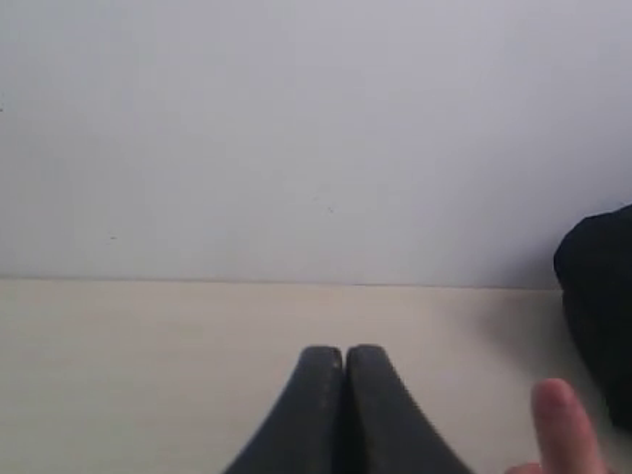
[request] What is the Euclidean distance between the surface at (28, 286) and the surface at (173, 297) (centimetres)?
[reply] The distance is about 13.5 cm.
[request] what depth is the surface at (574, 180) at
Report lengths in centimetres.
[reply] 69.4 cm from the camera.
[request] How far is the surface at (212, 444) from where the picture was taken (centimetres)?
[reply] Close to 48.2 cm.
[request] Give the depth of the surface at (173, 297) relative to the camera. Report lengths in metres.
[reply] Somewhere near 0.671 m.
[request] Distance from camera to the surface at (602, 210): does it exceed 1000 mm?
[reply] No
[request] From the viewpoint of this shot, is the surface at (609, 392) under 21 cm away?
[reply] No
